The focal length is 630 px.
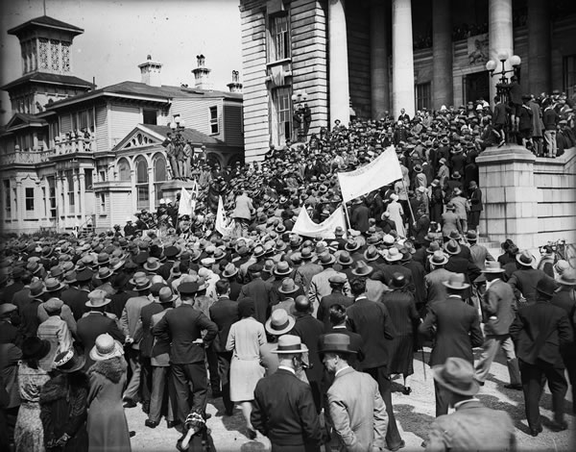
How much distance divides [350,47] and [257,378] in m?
31.5

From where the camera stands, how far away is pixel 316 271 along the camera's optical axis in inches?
437

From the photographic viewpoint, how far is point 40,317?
9578 millimetres

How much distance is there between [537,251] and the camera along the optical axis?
18422 millimetres

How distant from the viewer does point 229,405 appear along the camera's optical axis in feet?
31.6

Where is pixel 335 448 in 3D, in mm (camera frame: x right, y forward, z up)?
(616, 8148, -2880)

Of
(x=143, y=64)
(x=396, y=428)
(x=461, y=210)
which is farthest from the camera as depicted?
(x=143, y=64)

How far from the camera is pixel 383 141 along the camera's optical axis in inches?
978

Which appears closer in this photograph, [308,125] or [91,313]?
[91,313]

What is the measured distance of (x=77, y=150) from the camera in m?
50.4

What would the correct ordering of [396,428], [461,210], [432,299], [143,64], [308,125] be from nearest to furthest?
[396,428] → [432,299] → [461,210] → [308,125] → [143,64]

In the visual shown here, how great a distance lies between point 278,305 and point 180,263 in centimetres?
281

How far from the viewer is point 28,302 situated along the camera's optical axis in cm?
1073

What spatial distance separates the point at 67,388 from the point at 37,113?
183 ft

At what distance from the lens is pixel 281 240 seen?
1458 cm

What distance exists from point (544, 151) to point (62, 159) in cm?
4174

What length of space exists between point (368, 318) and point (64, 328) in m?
4.14

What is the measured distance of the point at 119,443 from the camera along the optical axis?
6.34 m

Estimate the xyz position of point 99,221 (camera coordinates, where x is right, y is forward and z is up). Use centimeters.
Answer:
(-1416, 4719, 32)

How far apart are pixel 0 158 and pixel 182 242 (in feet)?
29.4

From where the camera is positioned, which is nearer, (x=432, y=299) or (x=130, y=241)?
(x=432, y=299)

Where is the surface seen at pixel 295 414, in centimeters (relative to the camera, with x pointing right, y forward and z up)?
(7, 572, -172)

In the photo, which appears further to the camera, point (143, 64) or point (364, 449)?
point (143, 64)
